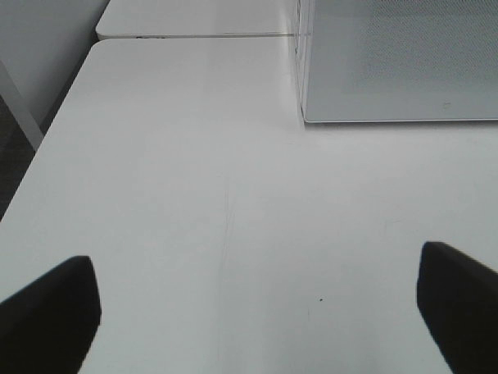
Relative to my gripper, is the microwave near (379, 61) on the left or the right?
right
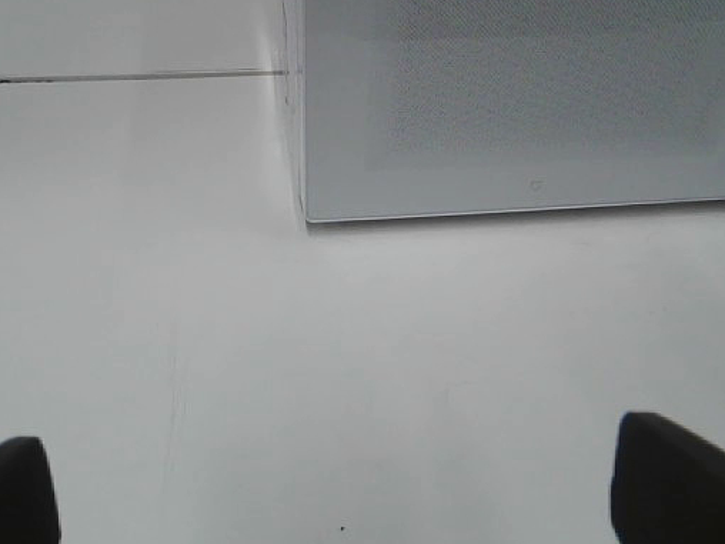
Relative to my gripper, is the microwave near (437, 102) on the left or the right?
right
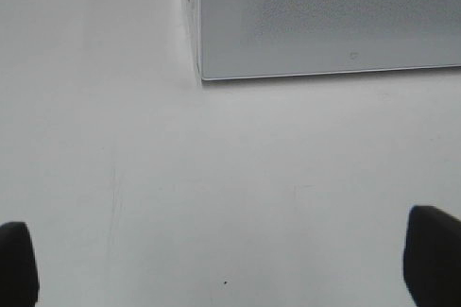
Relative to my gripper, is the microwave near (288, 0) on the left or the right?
right
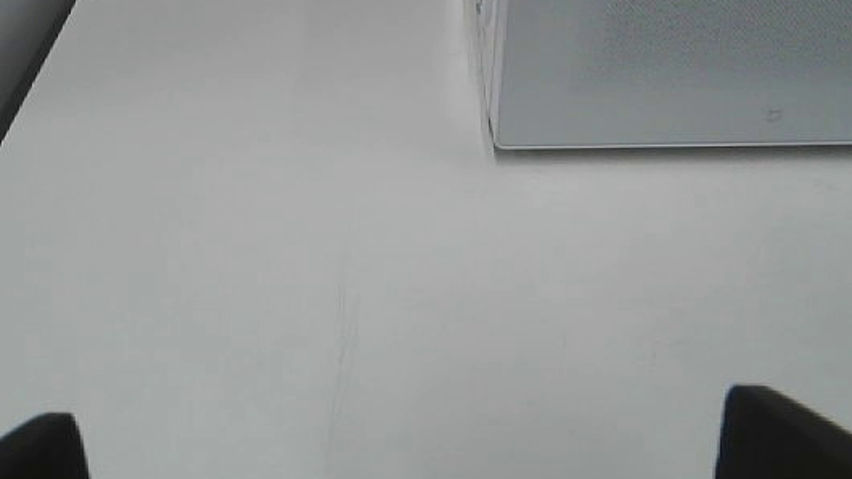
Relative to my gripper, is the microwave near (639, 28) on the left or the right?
right
